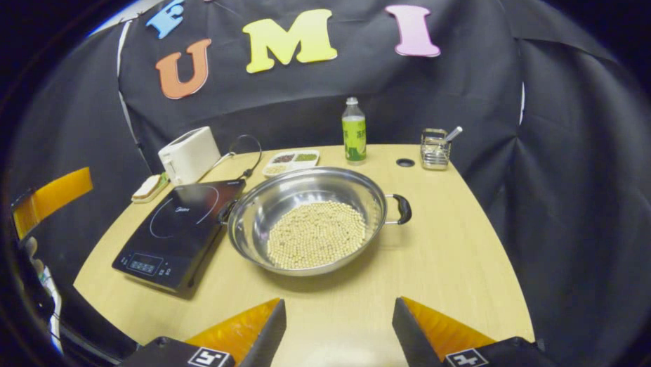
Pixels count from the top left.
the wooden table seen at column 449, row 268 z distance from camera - 0.30 metres.
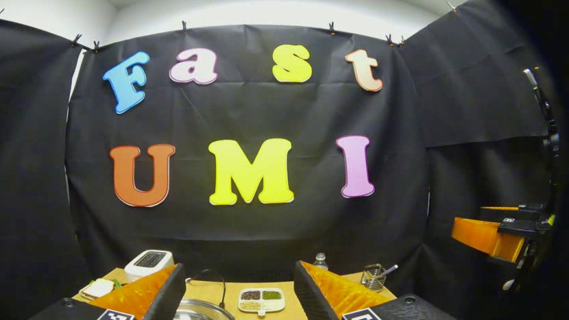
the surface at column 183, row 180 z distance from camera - 0.78 metres.
